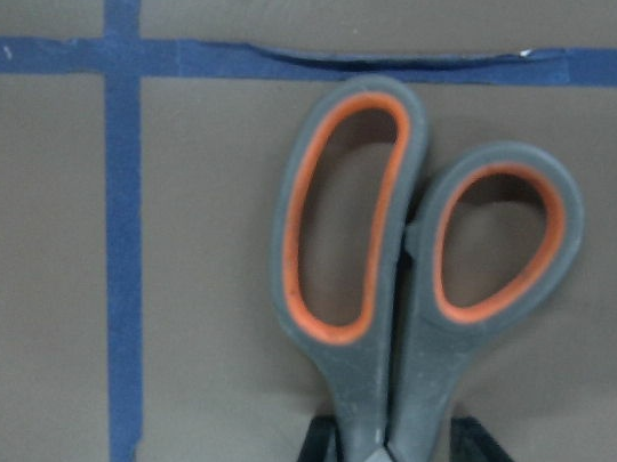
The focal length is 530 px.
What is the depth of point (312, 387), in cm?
15.1
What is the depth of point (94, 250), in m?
0.148
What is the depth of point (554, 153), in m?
0.142
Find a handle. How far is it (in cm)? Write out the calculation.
Location: (349, 351)
Edge pixels: (271, 259), (395, 277)
Size in the image = sqrt((395 - 271)^2 + (277 - 259)^2) = 125 px
Physical size: about 3.3 cm
Distance from the camera = focal length * physical size / size in the image = 530 * 3.3 / 125 = 14.0 cm
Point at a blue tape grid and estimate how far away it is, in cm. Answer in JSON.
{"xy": [126, 57], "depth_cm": 14.2}
